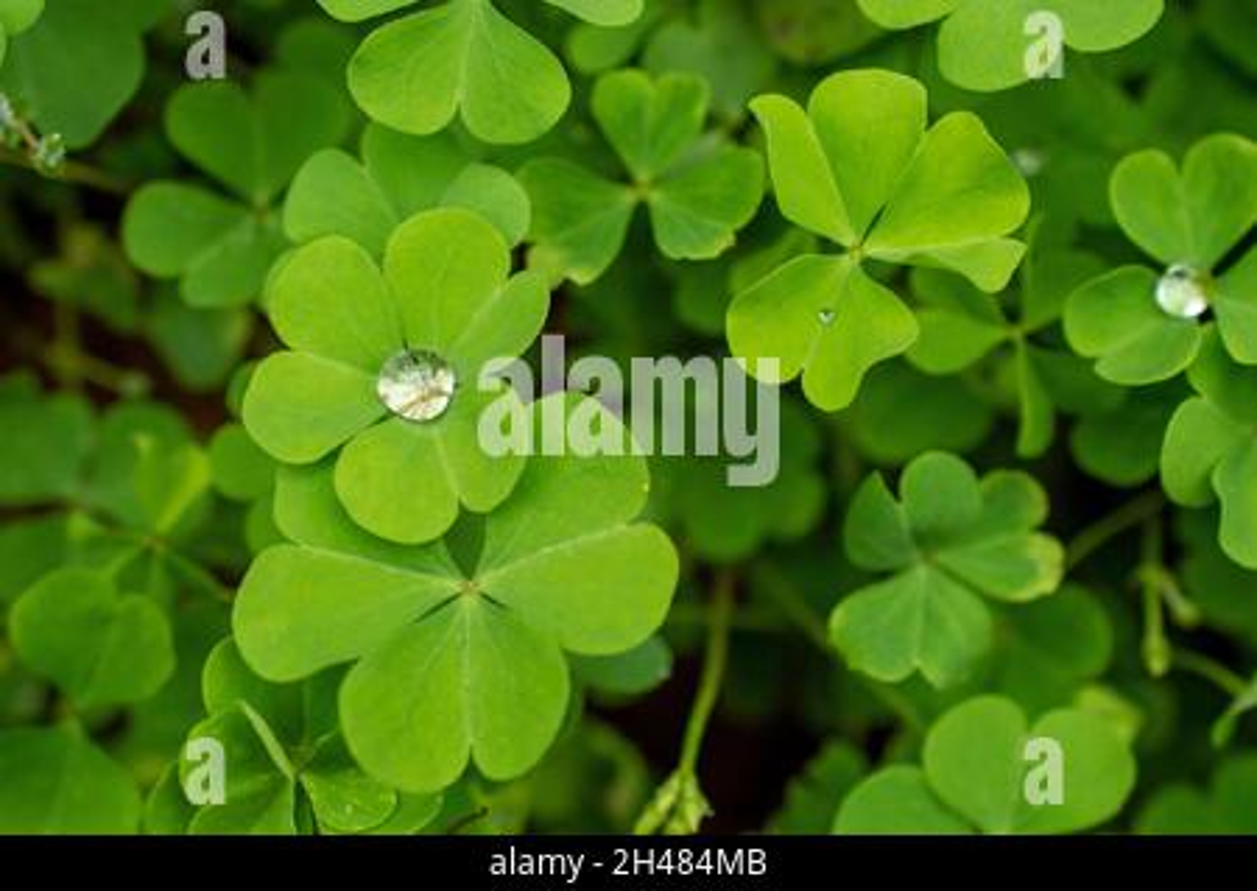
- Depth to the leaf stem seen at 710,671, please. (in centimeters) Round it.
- Around 17 cm.
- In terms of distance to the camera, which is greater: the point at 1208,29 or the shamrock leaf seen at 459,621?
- The point at 1208,29.
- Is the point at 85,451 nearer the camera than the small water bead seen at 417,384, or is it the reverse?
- The small water bead seen at 417,384.
